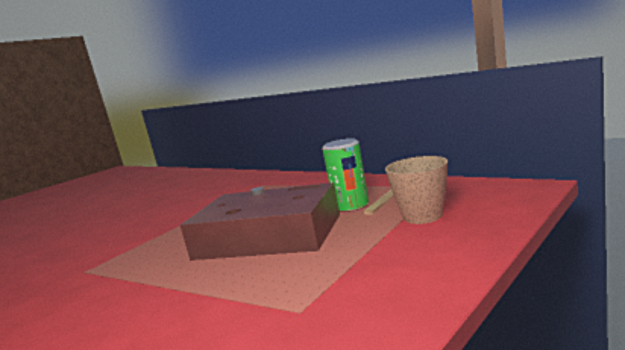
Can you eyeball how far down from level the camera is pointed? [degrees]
14
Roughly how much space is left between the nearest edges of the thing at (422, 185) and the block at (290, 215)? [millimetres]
103
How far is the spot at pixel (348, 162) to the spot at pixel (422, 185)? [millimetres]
166
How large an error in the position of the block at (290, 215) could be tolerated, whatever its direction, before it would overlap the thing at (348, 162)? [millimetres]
9
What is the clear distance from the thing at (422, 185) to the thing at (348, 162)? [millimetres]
79
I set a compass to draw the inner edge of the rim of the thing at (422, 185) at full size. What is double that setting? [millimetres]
91
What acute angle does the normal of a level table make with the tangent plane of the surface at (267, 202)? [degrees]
90
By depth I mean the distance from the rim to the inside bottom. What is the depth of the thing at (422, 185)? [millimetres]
85
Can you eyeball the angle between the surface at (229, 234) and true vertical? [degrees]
0
